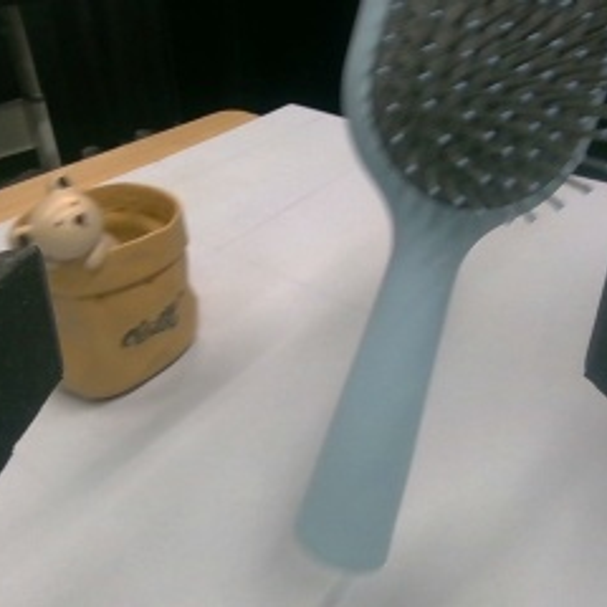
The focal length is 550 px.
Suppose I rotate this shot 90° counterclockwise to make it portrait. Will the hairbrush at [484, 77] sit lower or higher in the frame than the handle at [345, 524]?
higher

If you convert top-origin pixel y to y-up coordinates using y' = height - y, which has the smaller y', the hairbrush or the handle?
the handle

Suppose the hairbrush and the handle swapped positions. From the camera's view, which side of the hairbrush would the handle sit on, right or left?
right

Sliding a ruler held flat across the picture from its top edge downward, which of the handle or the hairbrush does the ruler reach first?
the hairbrush

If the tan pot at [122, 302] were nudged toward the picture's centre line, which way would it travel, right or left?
right

